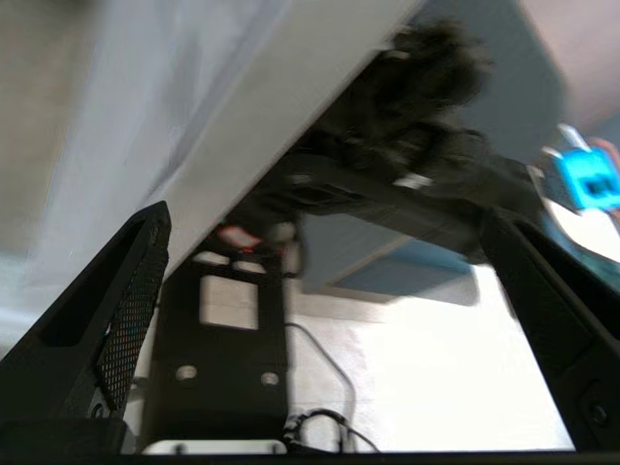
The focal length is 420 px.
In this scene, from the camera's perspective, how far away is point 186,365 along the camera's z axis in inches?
16.26

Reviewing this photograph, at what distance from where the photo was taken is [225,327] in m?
0.456

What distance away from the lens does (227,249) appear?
19.57 inches

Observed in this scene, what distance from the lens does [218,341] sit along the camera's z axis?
1.452 ft

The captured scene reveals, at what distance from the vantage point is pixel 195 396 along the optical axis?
402 millimetres
